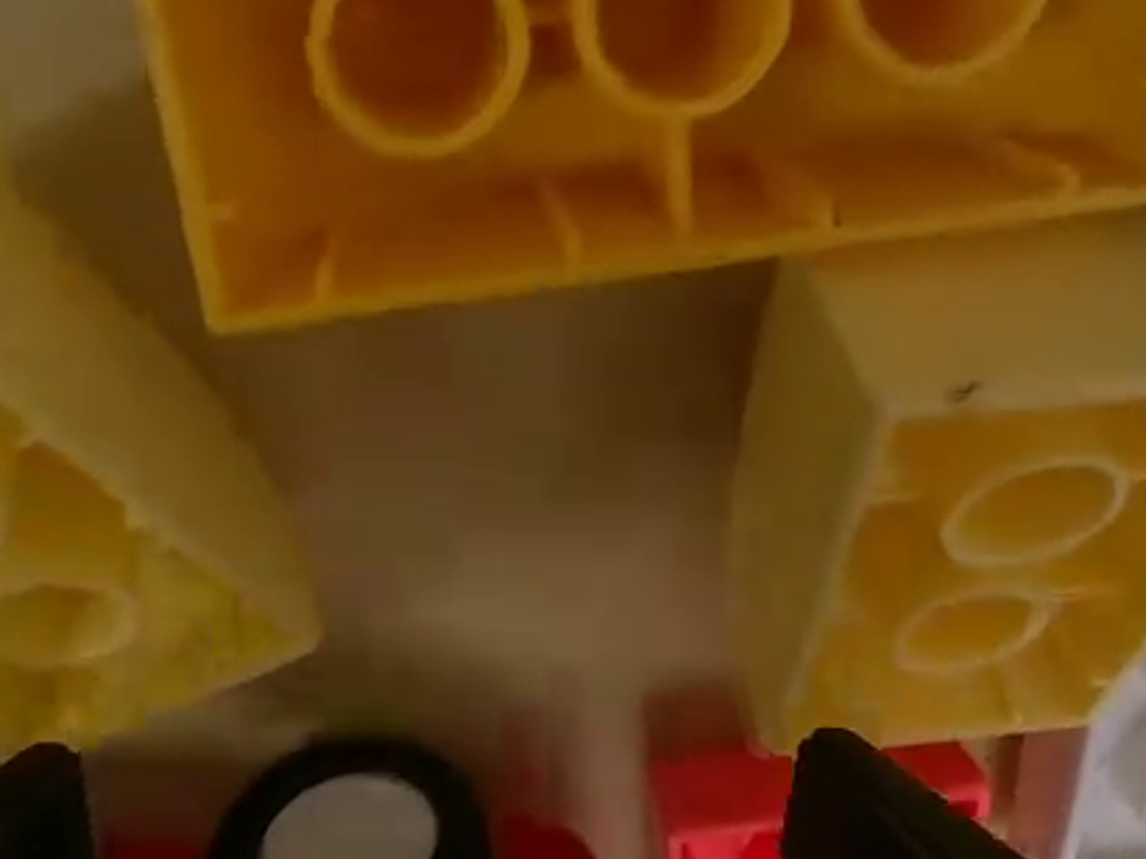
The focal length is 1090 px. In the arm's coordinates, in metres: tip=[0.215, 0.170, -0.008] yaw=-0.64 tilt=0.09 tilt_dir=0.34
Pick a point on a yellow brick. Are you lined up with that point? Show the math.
Yellow brick: at (670, 199)
Spot straight below the gripper: (429, 638)
Error right in the picture ~ 0.017 m
Error up in the picture ~ 0.051 m
Picture right, in the arm's axes = (cos(yaw), sin(yaw)) = (cos(-0.64), sin(-0.64)) = (0.802, -0.597)
Picture up, in the arm's axes = (-sin(yaw), cos(yaw)) = (0.597, 0.802)
Move = error right * picture right + error up * picture up = 0.017 * (0.802, -0.597) + 0.051 * (0.597, 0.802) = (0.044, 0.031) m
Goal = tip + move = (0.215, 0.170) + (0.044, 0.031) = (0.259, 0.201) m
Length of the move = sqrt(0.044**2 + 0.031**2) = 0.054 m
Lined up (within 0.02 m)? 0.054 >= 0.02, so no
